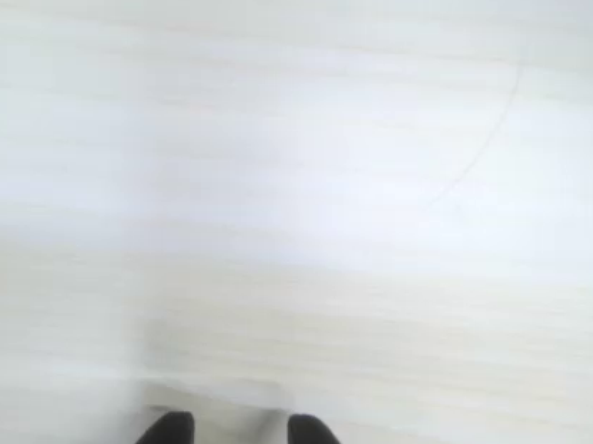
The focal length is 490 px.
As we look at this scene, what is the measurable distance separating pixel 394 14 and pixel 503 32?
2.8 cm

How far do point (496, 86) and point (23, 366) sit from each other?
0.136 m

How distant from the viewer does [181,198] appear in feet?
0.396

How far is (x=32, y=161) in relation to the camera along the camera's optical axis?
0.114 metres

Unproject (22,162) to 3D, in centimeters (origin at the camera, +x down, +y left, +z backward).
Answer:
(-1.5, 6.6, -11.3)

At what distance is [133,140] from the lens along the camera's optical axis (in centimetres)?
12.0

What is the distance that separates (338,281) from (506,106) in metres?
0.060

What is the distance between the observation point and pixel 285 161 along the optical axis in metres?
0.127

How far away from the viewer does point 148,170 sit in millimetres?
119

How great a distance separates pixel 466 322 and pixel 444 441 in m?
0.030

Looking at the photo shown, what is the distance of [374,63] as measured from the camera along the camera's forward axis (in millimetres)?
135

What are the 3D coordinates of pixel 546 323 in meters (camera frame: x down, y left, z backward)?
(0.026, -0.061, -0.137)

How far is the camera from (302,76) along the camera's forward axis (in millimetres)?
130

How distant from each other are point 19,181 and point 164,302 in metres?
0.047

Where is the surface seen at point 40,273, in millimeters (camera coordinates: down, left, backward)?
(12, 61, -110)

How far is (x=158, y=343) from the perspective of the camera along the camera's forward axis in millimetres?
116

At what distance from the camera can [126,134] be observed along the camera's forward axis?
0.120 metres
